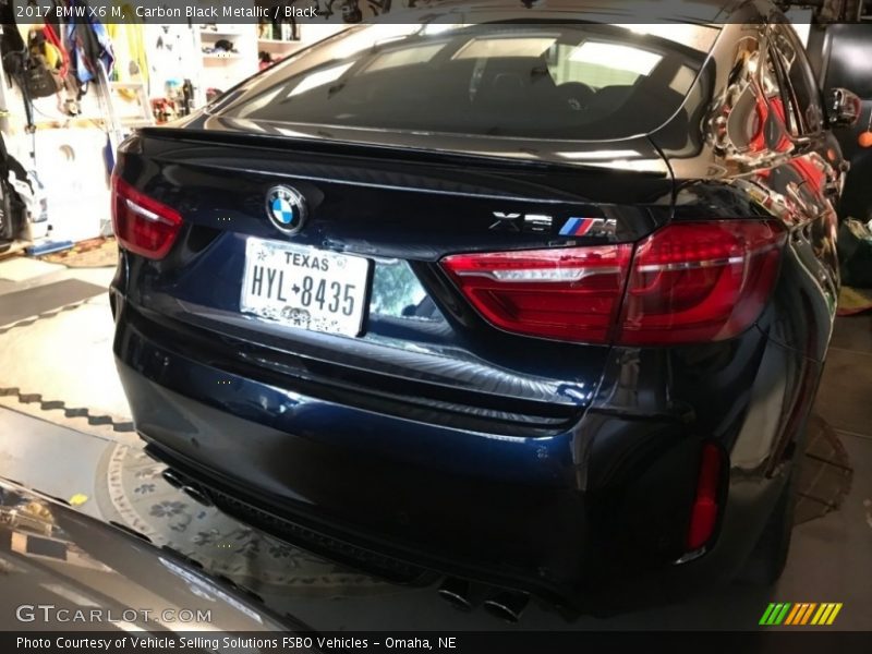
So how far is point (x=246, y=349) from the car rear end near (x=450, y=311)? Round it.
roughly 0.5 m
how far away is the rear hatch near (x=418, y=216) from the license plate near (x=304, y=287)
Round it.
roughly 0.3 m
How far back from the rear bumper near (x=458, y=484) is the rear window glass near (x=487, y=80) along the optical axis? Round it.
roughly 0.6 m
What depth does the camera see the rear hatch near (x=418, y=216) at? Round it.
roughly 2.2 m
